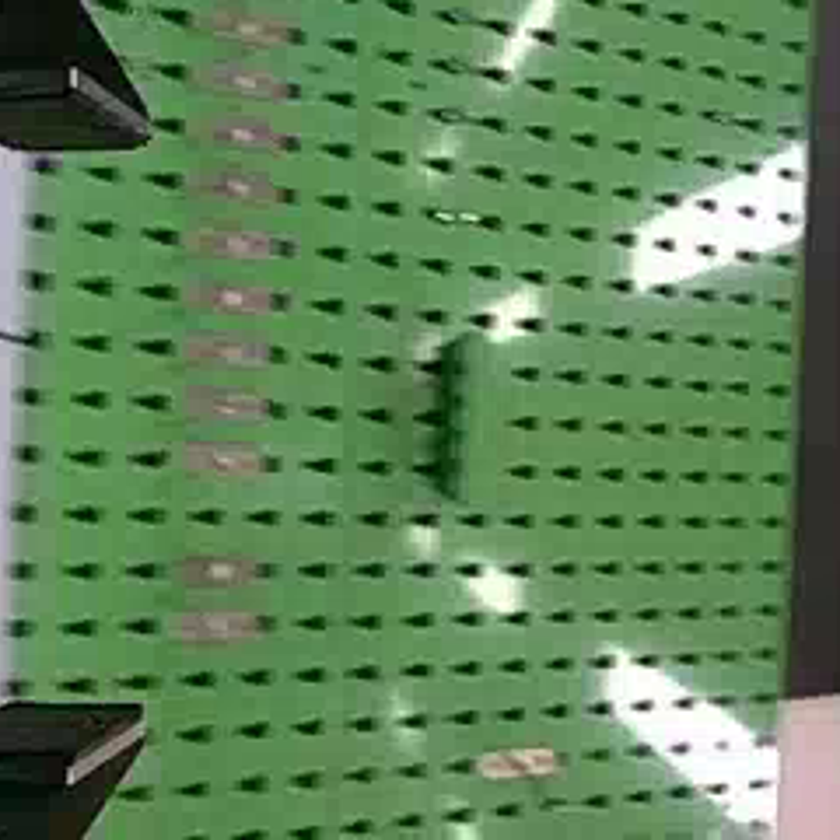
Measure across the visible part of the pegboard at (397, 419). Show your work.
True span: about 76.0 cm
Opposite edges: (26, 419), (789, 419)
Span in pixels = 789 - 26 = 763 px
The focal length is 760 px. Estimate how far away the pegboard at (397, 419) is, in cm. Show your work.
Depth = focal length * true span / span in pixels = 760 * 76.0 / 763 = 75.7 cm
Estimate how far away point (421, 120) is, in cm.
73.8
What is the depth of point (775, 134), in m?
0.853
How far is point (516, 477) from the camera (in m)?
0.768
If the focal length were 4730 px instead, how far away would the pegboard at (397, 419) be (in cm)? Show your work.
Depth = focal length * true span / span in pixels = 4730 * 76.0 / 763 = 471.1 cm
